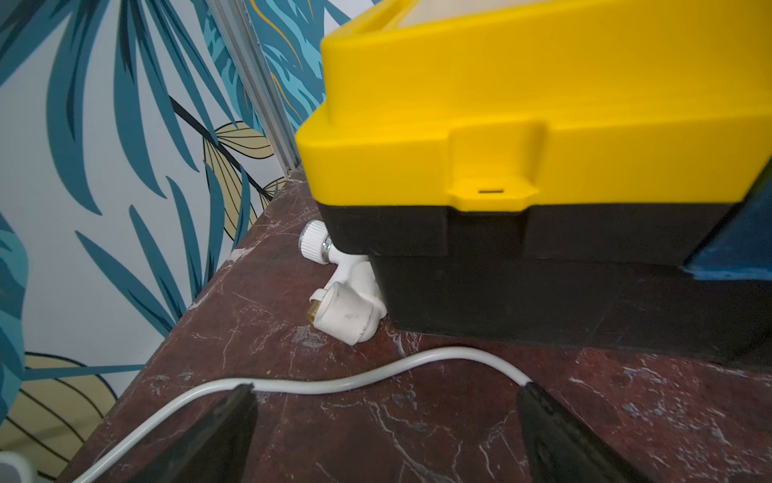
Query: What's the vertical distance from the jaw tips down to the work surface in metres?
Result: 0.095m
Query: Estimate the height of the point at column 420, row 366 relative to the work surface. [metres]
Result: 0.000m
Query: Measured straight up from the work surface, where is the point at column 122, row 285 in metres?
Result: 0.029m
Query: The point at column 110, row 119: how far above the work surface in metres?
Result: 0.143m
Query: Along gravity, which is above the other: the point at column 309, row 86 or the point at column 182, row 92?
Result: the point at column 182, row 92
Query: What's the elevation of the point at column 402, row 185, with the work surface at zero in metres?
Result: 0.140m
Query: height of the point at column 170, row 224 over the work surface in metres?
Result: 0.039m
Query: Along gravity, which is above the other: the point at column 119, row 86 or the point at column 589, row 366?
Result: the point at column 119, row 86
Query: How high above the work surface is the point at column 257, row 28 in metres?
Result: 0.165m
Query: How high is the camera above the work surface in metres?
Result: 0.196m
